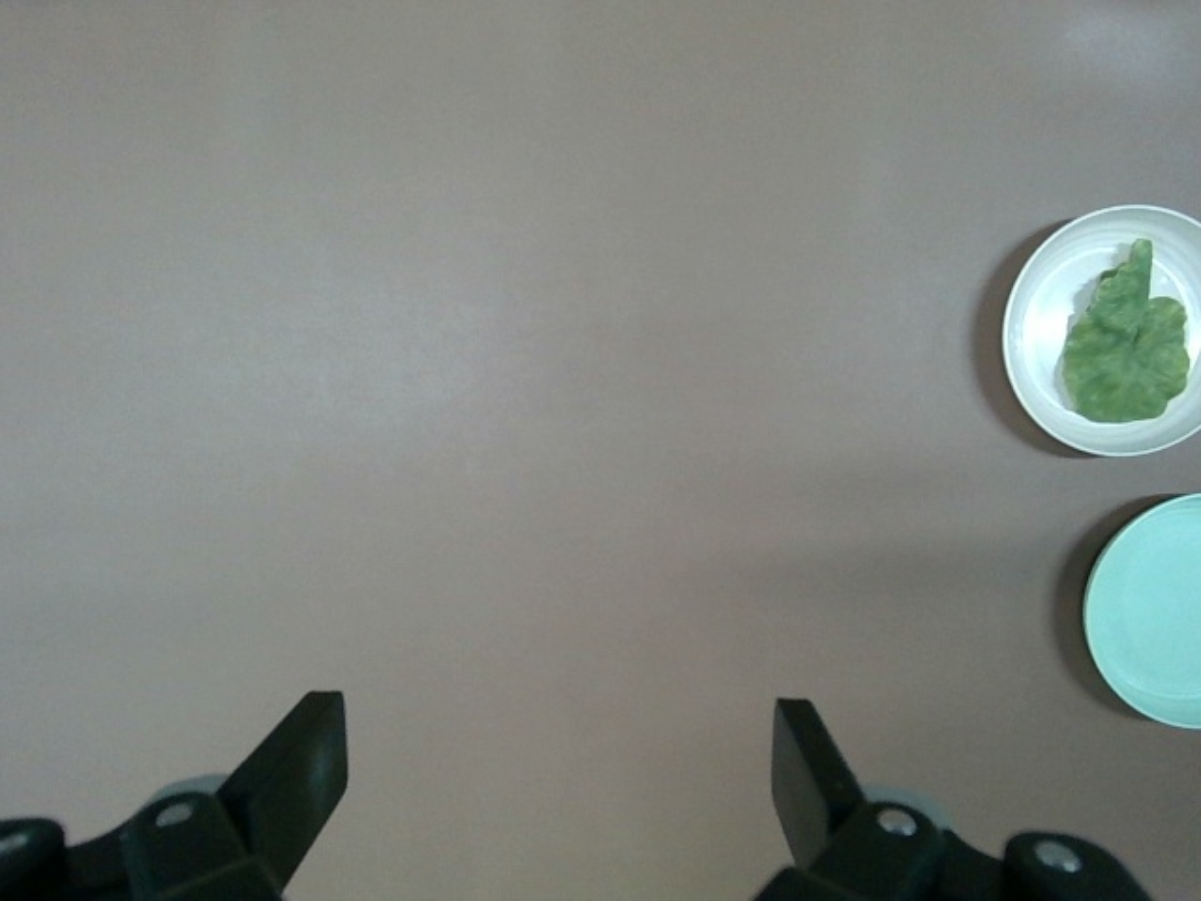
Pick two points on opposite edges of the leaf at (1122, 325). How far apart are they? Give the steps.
Physical size ~ 12.6 cm
Endpoints: (1118, 267), (1130, 420)
Apparent size = sqrt((1130 - 1118)**2 + (420 - 267)**2) = 153 px
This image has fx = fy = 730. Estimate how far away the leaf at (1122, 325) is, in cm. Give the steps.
Distance = focal length * physical size / apparent size = 730 * 12.6 / 153 = 60.1 cm
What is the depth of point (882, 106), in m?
0.588
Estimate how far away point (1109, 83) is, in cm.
58.5
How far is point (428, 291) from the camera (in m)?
0.604
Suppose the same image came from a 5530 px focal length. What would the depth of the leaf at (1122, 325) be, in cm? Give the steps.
Distance = focal length * physical size / apparent size = 5530 * 12.6 / 153 = 455.4 cm
